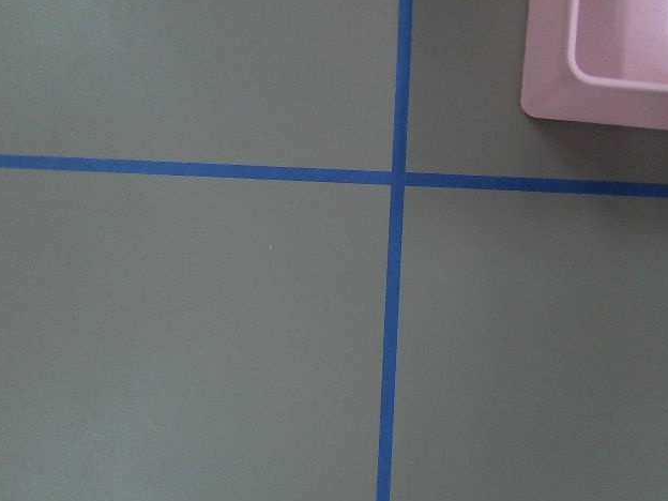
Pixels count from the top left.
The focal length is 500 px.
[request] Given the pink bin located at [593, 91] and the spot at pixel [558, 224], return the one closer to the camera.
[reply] The pink bin located at [593, 91].
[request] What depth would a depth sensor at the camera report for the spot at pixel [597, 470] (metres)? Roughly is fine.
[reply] 0.36 meters.
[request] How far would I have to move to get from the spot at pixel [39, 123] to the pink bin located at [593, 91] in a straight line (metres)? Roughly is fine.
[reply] 0.37 meters.
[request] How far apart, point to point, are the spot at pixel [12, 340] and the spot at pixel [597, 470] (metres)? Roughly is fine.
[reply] 0.44 meters.
